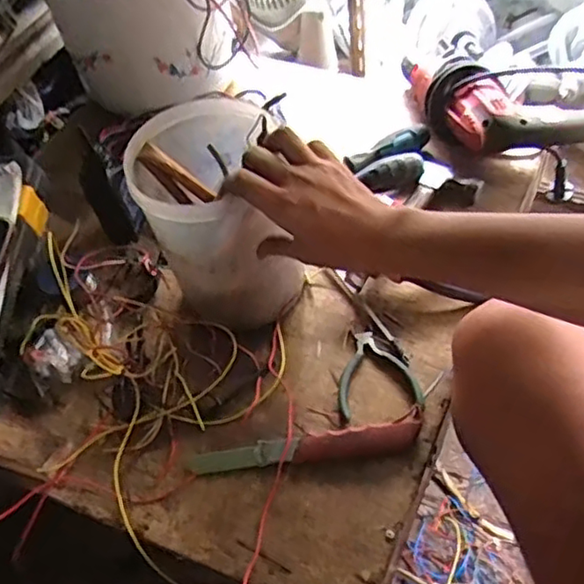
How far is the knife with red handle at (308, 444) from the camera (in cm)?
56.1
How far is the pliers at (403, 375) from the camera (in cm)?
60.3
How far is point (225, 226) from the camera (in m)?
0.531
